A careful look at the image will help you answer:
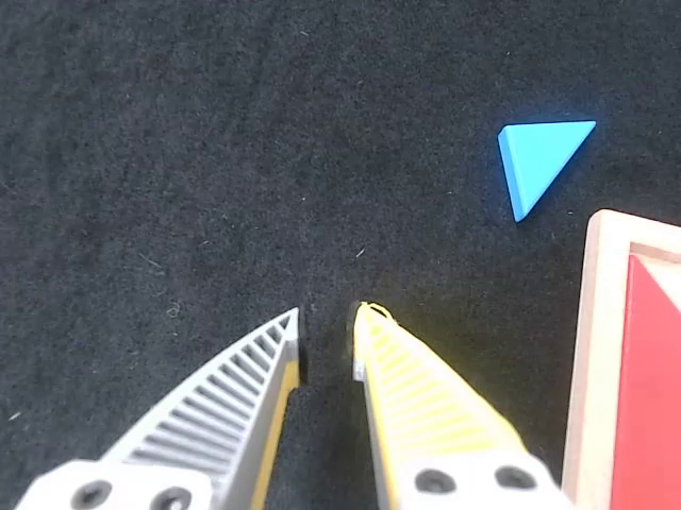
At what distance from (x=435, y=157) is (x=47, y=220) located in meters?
0.14

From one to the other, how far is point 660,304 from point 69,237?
192 millimetres

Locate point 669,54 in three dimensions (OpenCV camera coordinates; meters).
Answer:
(0.134, -0.076, 0.189)

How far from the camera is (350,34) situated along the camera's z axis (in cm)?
18.8

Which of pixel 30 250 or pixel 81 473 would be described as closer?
pixel 81 473

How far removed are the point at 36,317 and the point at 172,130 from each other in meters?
0.08

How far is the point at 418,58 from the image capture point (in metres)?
0.19

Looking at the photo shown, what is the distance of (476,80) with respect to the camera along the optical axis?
0.18 m

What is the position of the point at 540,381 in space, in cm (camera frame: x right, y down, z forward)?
(6.6, 4.2, 15.2)

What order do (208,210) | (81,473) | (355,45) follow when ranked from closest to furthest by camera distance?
(81,473) < (208,210) < (355,45)

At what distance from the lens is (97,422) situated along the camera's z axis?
14.5 centimetres

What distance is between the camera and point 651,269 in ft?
0.53

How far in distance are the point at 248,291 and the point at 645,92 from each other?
6.52 inches

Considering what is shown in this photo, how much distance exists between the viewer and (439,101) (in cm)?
18.1

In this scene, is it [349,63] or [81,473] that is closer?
[81,473]

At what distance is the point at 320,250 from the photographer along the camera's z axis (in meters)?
0.16

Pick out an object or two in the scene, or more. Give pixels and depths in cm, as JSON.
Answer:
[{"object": "blue triangle", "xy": [541, 158], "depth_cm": 16.4}]

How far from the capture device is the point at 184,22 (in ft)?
0.62
